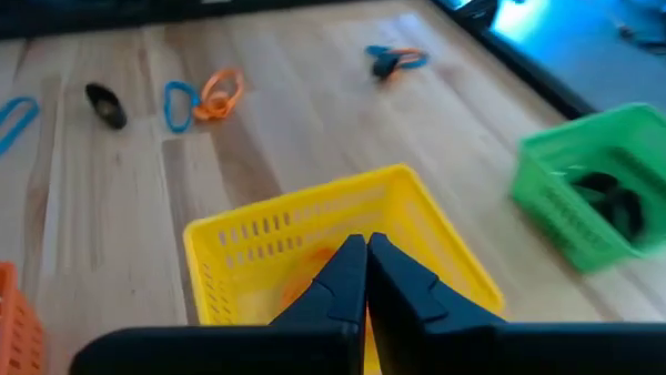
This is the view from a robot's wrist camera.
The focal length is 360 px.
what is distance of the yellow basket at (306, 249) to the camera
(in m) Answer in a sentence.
The estimated depth of the yellow basket at (306, 249) from the camera is 0.262 metres.
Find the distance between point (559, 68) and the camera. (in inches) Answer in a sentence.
Seen from the camera, point (559, 68) lies at a depth of 83.0 inches.
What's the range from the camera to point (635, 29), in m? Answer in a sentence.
Along the camera's viewing axis, point (635, 29) is 2.430 metres out.
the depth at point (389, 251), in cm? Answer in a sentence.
The distance between the lens and point (389, 251) is 9.0 centimetres.
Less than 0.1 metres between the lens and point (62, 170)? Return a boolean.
False
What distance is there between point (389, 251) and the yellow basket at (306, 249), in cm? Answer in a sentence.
distance from point (389, 251) to the yellow basket at (306, 249) is roughly 17.8 centimetres
